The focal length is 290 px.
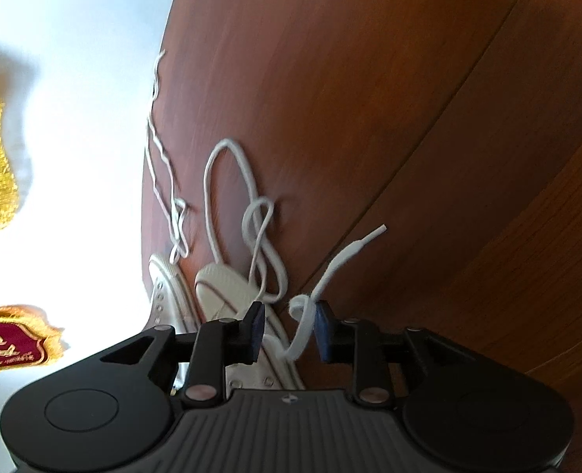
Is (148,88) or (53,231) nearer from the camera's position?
(148,88)

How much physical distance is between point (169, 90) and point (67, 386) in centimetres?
37.8

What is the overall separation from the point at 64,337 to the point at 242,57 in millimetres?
1268

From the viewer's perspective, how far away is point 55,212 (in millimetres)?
508

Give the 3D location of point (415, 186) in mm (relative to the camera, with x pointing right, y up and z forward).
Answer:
(52, 21, 115)

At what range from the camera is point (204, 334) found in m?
0.089

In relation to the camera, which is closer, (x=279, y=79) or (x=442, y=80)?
(x=442, y=80)

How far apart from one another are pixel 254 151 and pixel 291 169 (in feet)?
0.138

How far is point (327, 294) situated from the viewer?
167 millimetres

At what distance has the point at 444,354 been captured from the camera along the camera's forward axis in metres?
0.073

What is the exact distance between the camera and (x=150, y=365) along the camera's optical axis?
64 mm

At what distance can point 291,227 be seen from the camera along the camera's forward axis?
185mm

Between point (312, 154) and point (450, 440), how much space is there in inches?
5.80

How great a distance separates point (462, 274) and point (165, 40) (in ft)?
1.484

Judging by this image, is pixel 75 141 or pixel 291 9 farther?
pixel 75 141

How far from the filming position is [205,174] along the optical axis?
26.5 cm

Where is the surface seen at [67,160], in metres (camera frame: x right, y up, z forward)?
(-0.440, 0.153, 0.442)

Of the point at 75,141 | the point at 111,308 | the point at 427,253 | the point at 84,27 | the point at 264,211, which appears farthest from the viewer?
the point at 111,308

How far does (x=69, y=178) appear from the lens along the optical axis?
0.476m

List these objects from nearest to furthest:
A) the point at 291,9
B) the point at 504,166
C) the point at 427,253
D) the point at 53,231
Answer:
1. the point at 504,166
2. the point at 427,253
3. the point at 291,9
4. the point at 53,231

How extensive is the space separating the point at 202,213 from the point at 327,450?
278 mm

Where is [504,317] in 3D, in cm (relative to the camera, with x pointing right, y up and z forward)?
(8.5, -3.2, 9.1)

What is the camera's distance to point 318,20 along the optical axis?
130mm
